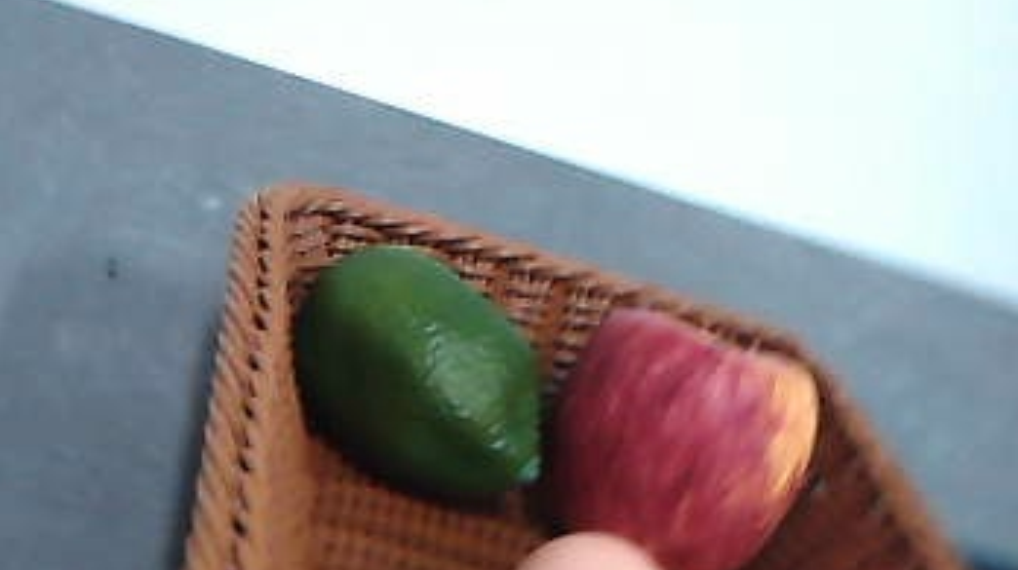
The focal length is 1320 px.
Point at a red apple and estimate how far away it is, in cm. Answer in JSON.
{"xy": [680, 428], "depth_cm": 34.7}
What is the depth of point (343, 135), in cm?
66.0
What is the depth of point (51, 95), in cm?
57.6
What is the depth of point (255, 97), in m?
0.664
